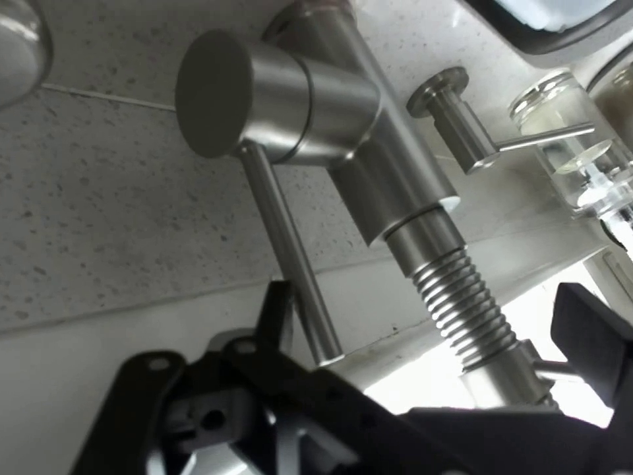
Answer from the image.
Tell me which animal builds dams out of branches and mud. Beavers build dams out of branches and mud.
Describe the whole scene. A brushed-metal faucet with a side lever and a ribbed, spring-like section stands on a speckled counter, seen at a tilted angle. A smaller metal dispenser-like fixture and clear containers are near the upper right. Black gripper parts show along the bottom and right edges, with bright light coming in at the lower right.
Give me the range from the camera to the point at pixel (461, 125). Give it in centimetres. 35.6 cm
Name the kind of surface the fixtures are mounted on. A pale, speckled countertop.
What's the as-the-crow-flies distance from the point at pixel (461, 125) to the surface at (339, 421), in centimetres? 31.4 cm
